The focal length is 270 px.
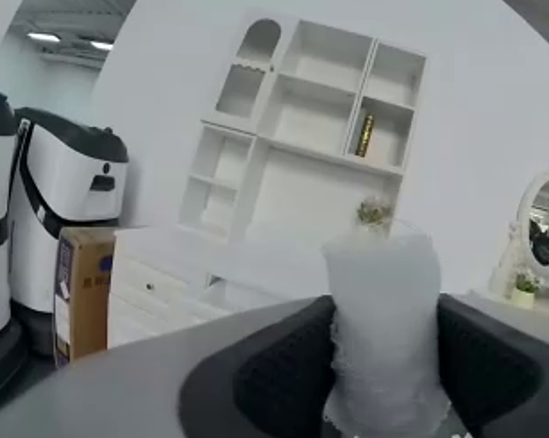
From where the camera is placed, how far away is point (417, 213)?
1.300 metres

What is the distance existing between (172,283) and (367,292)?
3.127 ft

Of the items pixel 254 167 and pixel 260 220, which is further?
pixel 260 220

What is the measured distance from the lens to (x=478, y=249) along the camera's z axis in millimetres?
1235

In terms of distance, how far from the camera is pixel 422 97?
1028 millimetres

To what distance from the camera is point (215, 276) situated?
0.920 metres

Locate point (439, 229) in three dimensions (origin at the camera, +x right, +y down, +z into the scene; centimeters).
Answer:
(86.5, 8.6, 128.0)

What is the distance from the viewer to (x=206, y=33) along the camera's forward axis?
151.4 cm

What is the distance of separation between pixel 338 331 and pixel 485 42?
1.955 metres

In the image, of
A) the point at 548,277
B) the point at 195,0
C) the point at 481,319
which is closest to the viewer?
the point at 481,319

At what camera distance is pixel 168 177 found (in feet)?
5.307

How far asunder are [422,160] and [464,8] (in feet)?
3.724

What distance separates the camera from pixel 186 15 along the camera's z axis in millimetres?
1545

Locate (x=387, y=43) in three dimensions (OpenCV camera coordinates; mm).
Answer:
(488, -849, 1050)

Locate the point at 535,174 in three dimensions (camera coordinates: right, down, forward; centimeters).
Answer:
(153.5, -21.8, 109.9)

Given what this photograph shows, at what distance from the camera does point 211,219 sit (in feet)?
5.124

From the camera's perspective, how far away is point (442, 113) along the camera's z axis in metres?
1.214

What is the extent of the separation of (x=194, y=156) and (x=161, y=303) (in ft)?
2.176

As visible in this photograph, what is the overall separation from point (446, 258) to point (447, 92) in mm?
979

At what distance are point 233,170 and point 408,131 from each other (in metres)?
0.943

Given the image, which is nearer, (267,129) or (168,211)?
(267,129)

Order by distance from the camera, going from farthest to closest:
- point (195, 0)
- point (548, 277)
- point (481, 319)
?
point (195, 0)
point (548, 277)
point (481, 319)
